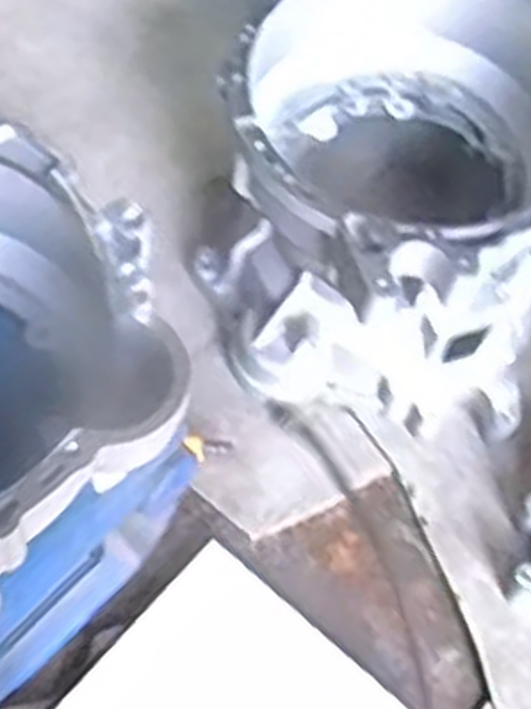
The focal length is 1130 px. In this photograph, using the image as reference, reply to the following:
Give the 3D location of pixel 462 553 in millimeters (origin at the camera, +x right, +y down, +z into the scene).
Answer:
(171, 174, 1003)

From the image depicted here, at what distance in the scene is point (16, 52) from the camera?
124.2cm

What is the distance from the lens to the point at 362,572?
100.2 centimetres

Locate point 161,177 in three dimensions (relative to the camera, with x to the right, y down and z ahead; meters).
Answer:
(-0.111, -0.187, 1.193)

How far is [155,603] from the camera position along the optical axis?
0.947 m

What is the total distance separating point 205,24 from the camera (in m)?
1.281

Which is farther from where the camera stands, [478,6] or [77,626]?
[478,6]

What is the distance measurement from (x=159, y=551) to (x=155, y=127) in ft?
1.548

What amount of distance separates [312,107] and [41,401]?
44.6 centimetres

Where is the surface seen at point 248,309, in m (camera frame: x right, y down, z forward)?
(-0.016, -0.042, 1.053)

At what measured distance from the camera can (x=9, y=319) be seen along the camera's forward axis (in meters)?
0.834

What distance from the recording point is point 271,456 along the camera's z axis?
1035 mm

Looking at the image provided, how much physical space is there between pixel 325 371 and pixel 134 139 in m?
0.340

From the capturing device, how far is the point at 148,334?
69.2cm

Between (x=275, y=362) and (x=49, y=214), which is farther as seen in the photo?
(x=275, y=362)

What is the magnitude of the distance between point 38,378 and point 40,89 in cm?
51.0

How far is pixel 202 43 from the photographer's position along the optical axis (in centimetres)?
126.9

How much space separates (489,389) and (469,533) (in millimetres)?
140

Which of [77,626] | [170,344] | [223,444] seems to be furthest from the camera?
[223,444]

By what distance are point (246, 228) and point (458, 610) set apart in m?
0.391

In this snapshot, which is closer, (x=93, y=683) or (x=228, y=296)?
(x=93, y=683)

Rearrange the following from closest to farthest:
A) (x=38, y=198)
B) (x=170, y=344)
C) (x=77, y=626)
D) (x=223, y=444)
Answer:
(x=170, y=344) < (x=38, y=198) < (x=77, y=626) < (x=223, y=444)

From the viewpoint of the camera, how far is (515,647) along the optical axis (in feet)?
3.190
